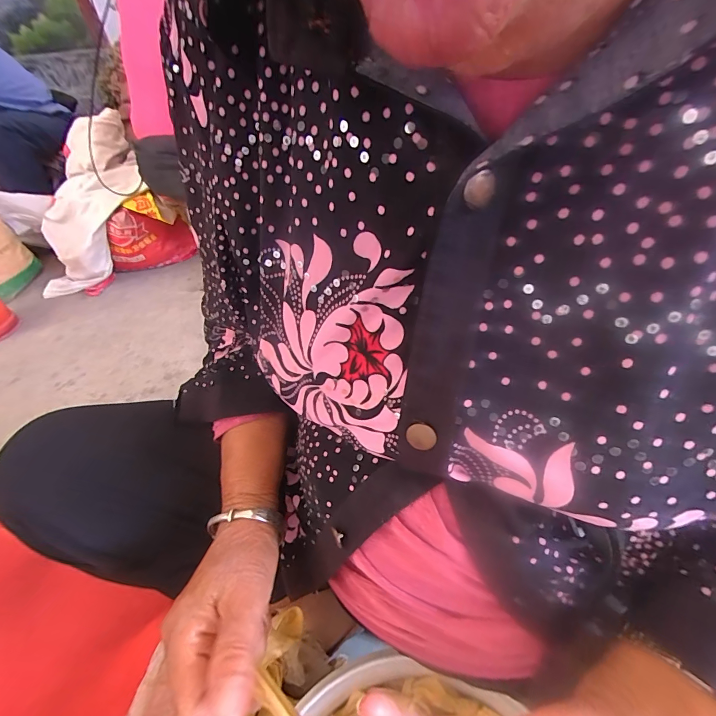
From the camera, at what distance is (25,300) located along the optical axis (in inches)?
48.72

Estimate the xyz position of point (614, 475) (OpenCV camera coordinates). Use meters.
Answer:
(0.098, 0.045, 0.139)

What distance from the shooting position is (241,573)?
0.224m

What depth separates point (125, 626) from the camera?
501mm

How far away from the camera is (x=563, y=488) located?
0.147 m

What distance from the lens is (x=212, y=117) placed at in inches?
7.03

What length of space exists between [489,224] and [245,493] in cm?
23.8

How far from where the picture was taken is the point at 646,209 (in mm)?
112

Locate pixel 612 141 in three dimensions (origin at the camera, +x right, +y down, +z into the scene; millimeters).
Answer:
(77, -65, 110)

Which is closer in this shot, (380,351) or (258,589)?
(380,351)

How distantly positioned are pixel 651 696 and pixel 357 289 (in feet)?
0.699

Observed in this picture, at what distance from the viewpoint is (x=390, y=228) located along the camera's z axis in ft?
0.474

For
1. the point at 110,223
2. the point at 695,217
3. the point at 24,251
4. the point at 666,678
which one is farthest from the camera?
the point at 24,251

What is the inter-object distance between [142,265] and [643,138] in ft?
4.979

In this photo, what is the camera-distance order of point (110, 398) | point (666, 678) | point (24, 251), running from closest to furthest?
point (666, 678) → point (110, 398) → point (24, 251)

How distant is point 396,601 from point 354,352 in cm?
15.5

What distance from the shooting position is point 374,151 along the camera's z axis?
13.5cm

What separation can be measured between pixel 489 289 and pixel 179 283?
1.382 meters

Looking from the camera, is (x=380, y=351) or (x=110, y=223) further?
(x=110, y=223)

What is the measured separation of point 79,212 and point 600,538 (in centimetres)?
153.2

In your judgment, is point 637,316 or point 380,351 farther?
point 380,351

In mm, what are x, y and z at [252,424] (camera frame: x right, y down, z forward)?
(-85, 54, 294)

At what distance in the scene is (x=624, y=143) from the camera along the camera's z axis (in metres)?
0.109
